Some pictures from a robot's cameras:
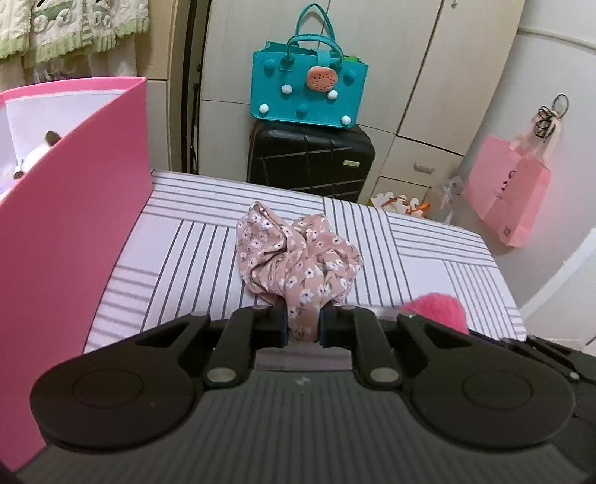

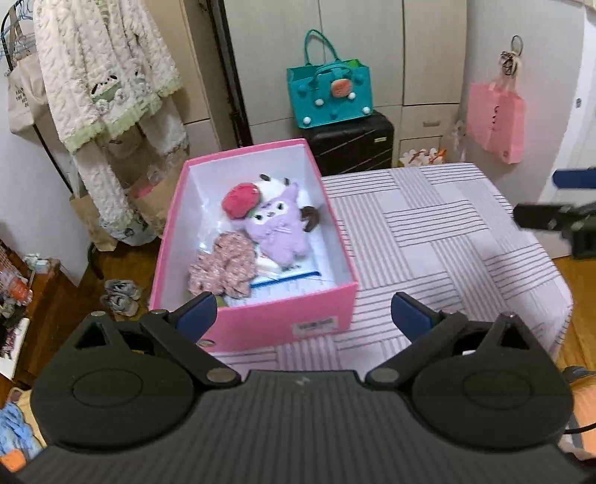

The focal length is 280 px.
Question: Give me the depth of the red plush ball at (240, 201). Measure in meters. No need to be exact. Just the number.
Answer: 0.36

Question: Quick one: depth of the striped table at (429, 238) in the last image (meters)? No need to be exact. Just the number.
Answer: 0.40

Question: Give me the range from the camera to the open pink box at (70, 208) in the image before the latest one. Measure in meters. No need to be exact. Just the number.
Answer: 0.11

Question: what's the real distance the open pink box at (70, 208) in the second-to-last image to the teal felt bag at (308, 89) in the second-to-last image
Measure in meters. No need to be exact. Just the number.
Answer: 0.66

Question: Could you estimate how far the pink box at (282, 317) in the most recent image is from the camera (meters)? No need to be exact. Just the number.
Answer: 0.25

